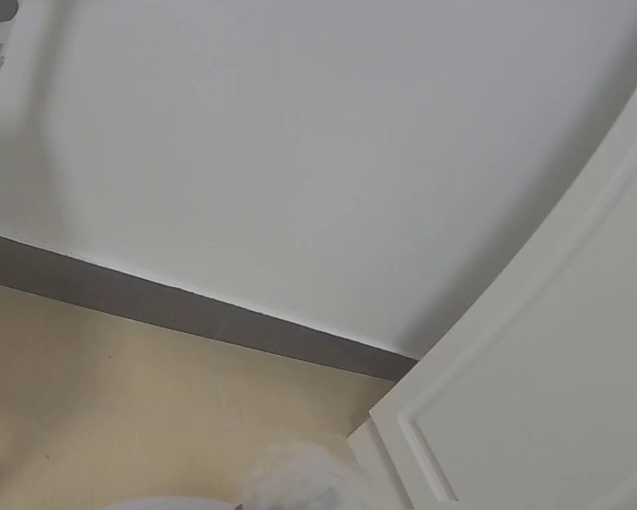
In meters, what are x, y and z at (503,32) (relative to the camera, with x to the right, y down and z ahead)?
(0.322, -0.389, 0.547)

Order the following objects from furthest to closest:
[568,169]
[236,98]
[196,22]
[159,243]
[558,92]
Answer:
[568,169] → [558,92] → [159,243] → [236,98] → [196,22]

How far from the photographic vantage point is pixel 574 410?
0.364 meters

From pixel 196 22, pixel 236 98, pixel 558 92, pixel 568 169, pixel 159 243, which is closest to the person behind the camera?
pixel 196 22

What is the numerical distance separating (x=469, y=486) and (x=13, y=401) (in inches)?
24.96

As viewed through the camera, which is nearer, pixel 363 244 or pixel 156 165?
pixel 156 165

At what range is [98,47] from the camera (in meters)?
0.376

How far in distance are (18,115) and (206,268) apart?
0.381 meters

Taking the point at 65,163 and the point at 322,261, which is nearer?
the point at 65,163

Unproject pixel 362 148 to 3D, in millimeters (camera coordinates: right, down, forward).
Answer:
(74, -175, 585)

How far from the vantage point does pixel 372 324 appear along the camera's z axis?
32.78 inches

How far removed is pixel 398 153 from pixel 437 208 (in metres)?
0.156

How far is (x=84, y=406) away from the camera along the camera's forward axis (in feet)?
1.253

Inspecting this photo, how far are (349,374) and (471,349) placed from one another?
41.7 centimetres

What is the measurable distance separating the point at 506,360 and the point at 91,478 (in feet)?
1.860

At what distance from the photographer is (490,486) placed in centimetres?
40.1

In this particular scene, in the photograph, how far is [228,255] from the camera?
0.608 m

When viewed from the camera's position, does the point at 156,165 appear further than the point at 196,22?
Yes

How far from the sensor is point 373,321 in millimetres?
825

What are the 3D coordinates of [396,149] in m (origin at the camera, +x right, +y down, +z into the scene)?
(0.134, -0.181, 0.607)

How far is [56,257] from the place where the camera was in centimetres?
47.8

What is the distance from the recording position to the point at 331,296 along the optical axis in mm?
740

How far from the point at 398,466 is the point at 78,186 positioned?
67.7 centimetres
